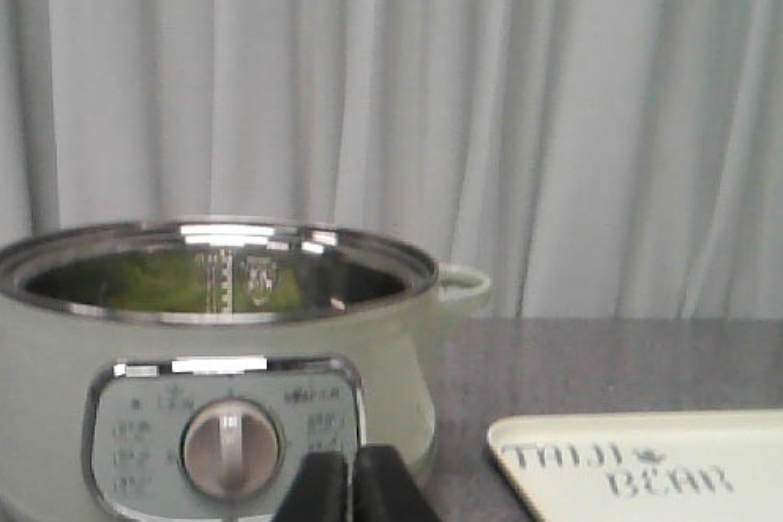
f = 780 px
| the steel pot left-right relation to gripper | left |
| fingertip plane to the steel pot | 0.187 m |
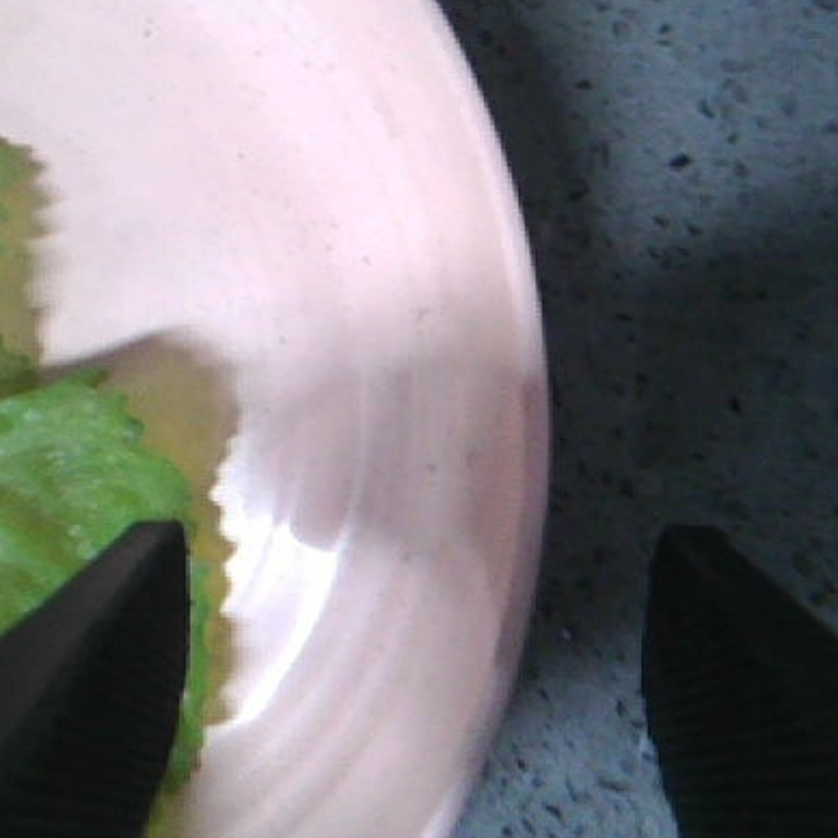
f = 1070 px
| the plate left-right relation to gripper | left |
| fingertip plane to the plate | 0.047 m |
